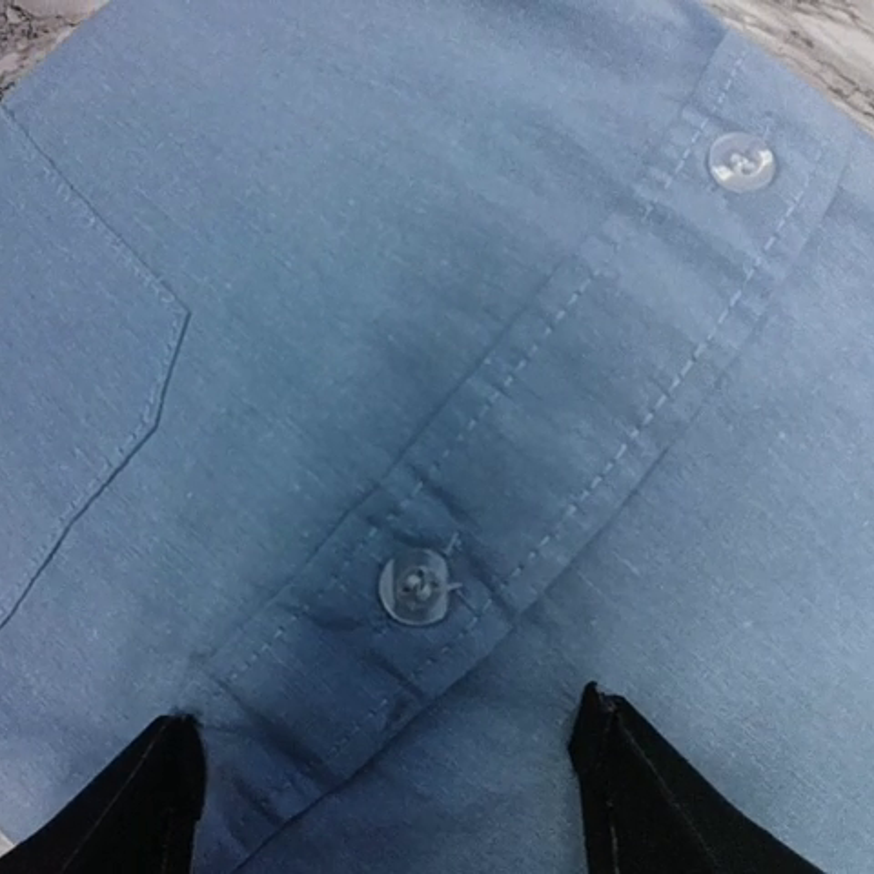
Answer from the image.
Left or right: which way must the jaws travel to line up with the cloth at pixel (286, 295)?
Answer:
Left.
would 5 in of forward travel leave the gripper short of the cloth at pixel (286, 295)
Answer:
No.
